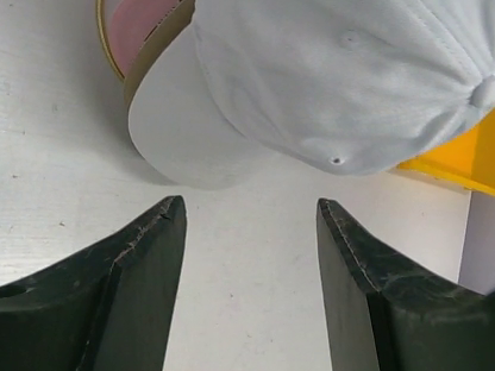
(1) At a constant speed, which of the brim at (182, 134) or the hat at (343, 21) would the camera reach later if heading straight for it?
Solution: the brim
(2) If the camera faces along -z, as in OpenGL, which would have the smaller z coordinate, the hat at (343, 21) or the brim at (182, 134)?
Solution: the brim
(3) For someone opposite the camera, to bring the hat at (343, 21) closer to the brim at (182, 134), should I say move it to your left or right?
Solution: right
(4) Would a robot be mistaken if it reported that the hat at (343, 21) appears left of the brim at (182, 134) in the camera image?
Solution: yes
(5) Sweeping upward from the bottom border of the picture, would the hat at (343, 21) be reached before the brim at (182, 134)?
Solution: no
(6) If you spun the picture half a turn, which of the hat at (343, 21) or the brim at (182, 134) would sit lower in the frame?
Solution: the hat
